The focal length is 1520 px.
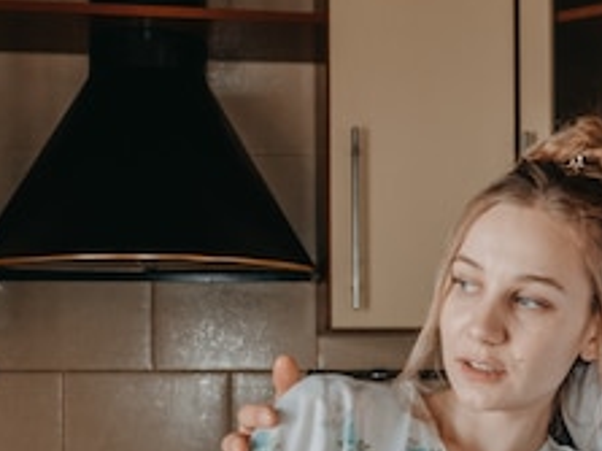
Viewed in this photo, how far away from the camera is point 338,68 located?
2834 mm

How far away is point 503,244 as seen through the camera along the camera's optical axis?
1387 mm

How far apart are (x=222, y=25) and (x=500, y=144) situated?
1.87 feet

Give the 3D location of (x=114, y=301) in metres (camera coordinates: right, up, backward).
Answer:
(-0.38, -0.15, -3.09)

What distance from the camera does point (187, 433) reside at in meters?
3.08

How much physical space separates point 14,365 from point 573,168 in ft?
6.00

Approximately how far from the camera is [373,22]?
2.85 m

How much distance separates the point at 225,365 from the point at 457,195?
2.04 feet

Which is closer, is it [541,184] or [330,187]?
[541,184]

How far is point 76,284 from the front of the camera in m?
3.10

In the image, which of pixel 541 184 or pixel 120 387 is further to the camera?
pixel 120 387

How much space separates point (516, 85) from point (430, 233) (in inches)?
12.8

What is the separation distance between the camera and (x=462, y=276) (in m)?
1.40

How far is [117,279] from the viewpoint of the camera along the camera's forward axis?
9.81ft

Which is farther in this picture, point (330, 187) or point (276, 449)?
point (330, 187)

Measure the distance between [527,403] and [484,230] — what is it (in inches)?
6.7

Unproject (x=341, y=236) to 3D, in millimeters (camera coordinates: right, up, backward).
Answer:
(75, -20, -2810)

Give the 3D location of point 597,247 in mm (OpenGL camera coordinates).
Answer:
(283, -20, -1443)

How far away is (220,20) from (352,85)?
0.27 meters

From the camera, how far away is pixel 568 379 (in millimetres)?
1567

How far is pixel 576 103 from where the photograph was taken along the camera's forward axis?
2.78m
